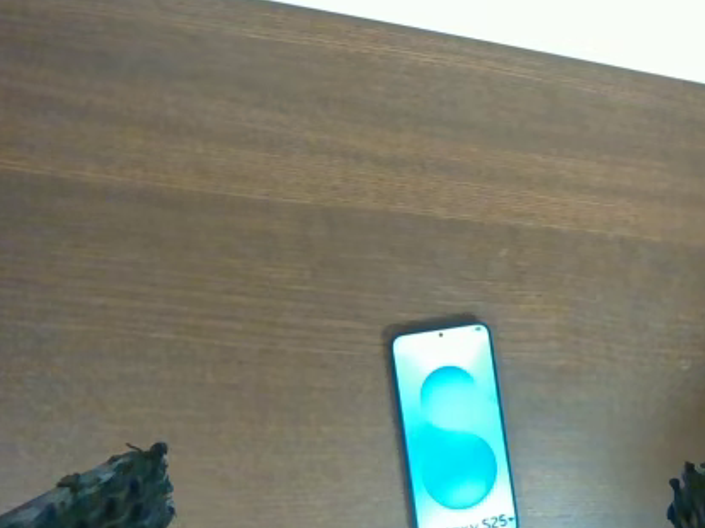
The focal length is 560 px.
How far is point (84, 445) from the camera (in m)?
0.347
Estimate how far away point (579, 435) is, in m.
0.430
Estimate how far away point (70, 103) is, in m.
0.365
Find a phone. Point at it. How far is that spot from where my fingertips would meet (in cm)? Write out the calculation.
Where the fingertips would meet: at (427, 488), depth: about 9.5 cm
Phone: at (441, 358), depth: about 39.8 cm
Ahead = object depth - fingertip depth = 39.8 - 9.5 = 30.3 cm
Right of the fingertips: about 0.7 cm
Down from the fingertips: about 1.4 cm
Total distance = sqrt(ahead^2 + right^2 + down^2) = sqrt(30.3^2 + 0.7^2 + 1.4^2) = 30.3 cm
